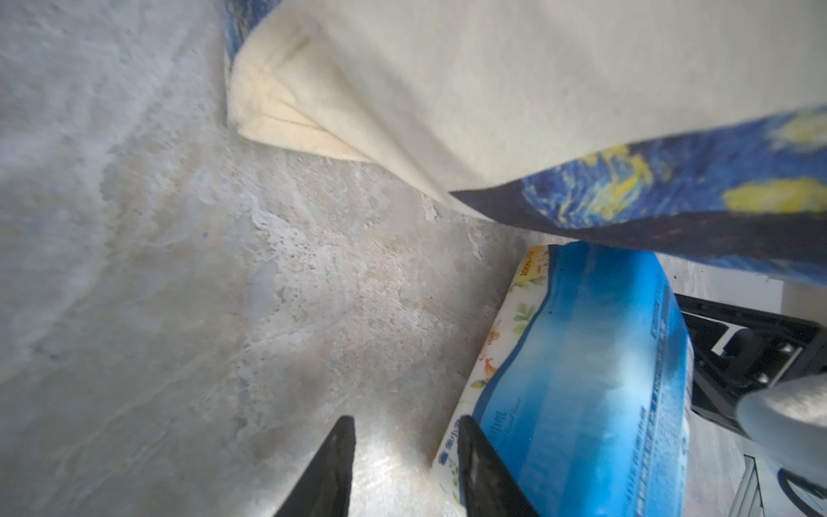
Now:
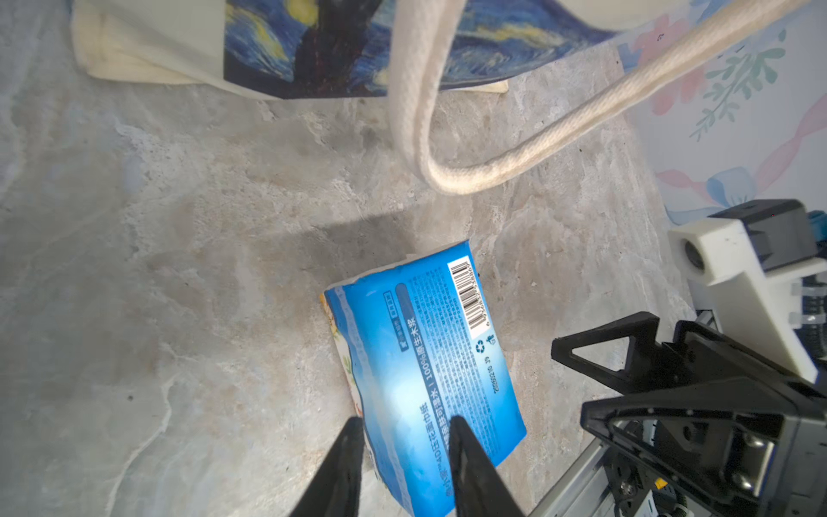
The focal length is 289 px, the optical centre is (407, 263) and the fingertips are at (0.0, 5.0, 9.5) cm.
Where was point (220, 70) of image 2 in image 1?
[464, 188]
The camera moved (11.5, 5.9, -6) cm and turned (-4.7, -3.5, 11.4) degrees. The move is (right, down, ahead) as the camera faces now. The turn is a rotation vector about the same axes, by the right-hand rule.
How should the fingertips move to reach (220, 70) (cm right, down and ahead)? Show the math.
Match in image 1: (464, 188)
Lens distortion: small
With the camera's turn undone = (464, 188) rotated by (4.7, 3.5, -11.4) degrees = (465, 149)
Disparity in x = 465 - 220 = 245 px
Pixels from centre = 465 - 407 = 58 px
Depth = (focal length · move right - pixels from centre · move ahead) / disparity = (289 · 11.5 - 58 · (-6)) / 245 = (3323.5 - (-348)) / 245 = 3671.5 / 245 = 15.0 cm
Right of the camera ≈ -9.7 cm
Down from the camera ≈ -9.4 cm
Offset = (right, down, depth) - fingertips = (-9.7, -9.4, 15.0) - (0.0, 5.0, 9.5) = (-9.7, -14.4, 5.5) cm
Would the fingertips close on that exact spot? no
